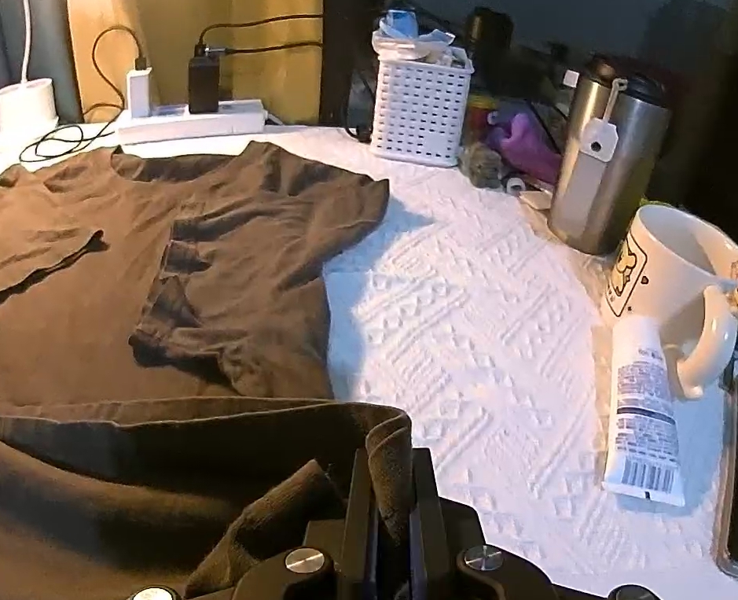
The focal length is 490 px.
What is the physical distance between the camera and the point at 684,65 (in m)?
0.655

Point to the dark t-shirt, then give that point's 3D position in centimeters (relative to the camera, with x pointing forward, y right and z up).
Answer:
(144, 276), at (31.3, -15.8, 1.9)

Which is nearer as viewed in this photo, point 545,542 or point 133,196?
point 545,542

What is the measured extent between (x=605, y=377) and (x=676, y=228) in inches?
5.53

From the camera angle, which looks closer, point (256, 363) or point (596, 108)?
point (256, 363)

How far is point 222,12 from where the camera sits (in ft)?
1.678

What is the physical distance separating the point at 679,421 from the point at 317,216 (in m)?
0.302

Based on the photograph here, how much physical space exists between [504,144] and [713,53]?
22.87 inches

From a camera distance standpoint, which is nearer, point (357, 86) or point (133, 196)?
point (133, 196)

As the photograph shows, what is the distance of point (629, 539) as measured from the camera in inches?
7.39

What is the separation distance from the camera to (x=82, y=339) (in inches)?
10.24

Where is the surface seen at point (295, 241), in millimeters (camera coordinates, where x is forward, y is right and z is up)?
(348, -53, 43)

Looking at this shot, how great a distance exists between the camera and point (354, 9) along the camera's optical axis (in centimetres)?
49.1

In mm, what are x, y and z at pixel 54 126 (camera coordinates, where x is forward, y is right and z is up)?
(544, -444, 252)

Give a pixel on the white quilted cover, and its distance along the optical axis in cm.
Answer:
(474, 307), 32.2 cm

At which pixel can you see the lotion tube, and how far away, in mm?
(643, 410), 228 mm

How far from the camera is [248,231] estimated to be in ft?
1.174

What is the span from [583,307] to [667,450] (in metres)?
0.142

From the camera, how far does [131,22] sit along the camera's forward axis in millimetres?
475

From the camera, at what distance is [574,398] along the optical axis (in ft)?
0.859
